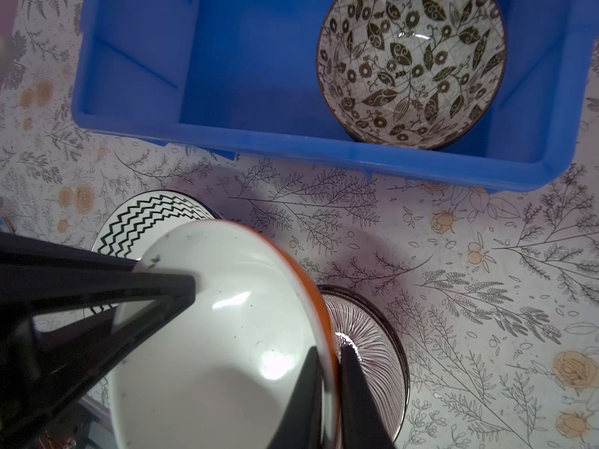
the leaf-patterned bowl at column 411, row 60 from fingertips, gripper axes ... Right 2.7 inches, then up 4.1 inches, then forward 6.8 inches.
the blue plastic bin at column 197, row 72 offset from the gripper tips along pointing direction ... 11.0 inches.
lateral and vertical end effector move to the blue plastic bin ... Left 6.1 inches, then up 3.9 inches.
